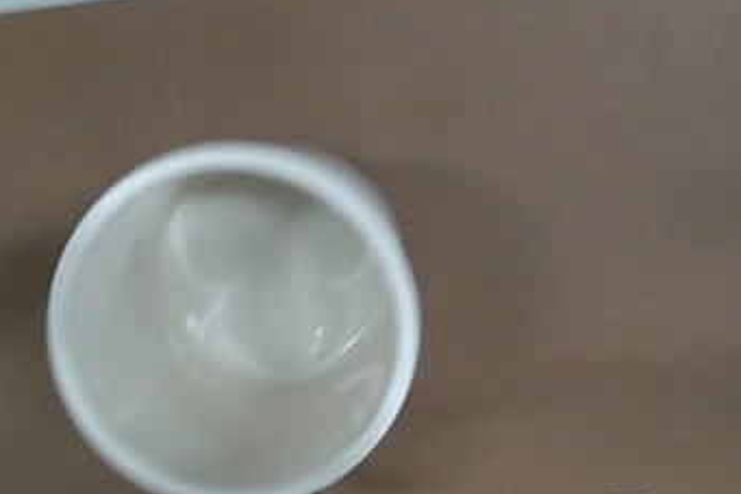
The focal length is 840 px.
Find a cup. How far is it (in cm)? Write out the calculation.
Pixel: (231, 314)
Edge pixels: (138, 484), (334, 158)
Apparent size = √((334 − 138)² + (484 − 158)²) = 380 px
Real size ≈ 12.1 cm
Distance = focal length × real size ÷ apparent size = 840 × 12.1 ÷ 380 = 26.7 cm
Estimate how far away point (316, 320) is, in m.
0.296
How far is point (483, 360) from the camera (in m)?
0.303
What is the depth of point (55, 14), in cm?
28.6
